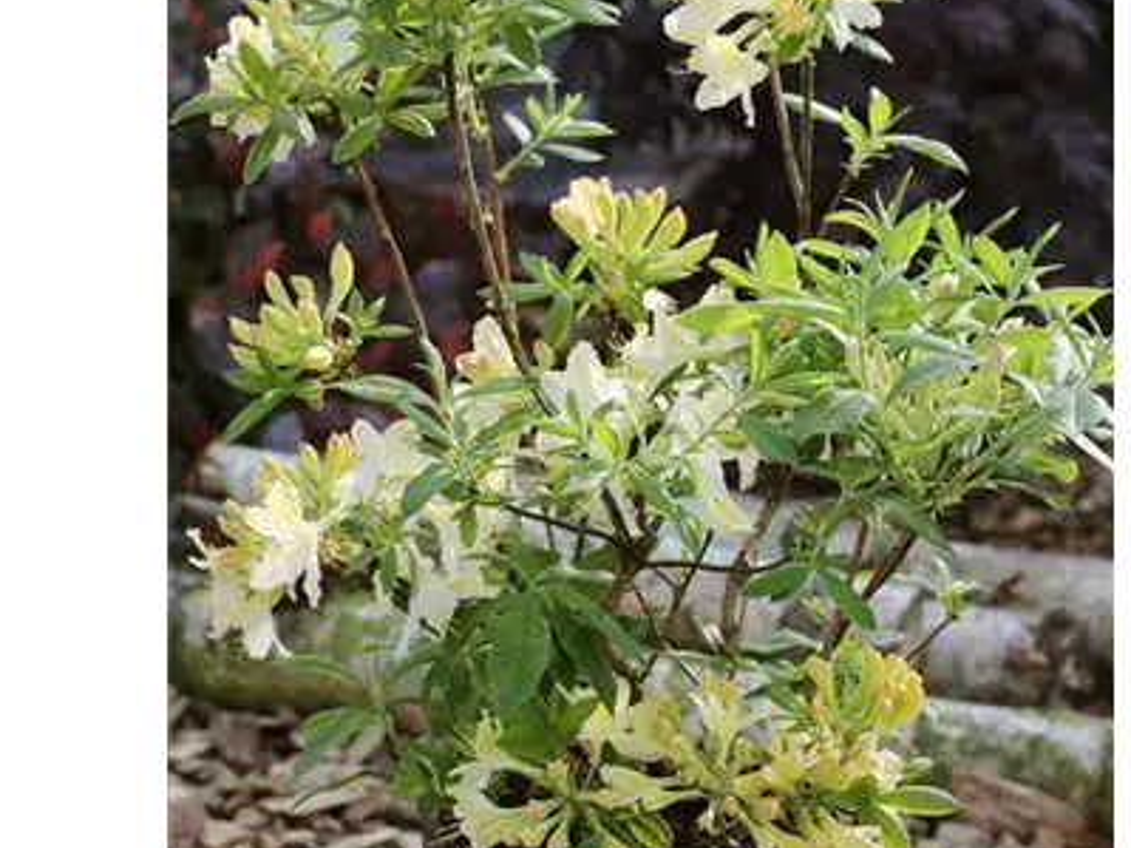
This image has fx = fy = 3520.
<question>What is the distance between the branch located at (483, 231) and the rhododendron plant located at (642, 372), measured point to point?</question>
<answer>0.5 ft</answer>
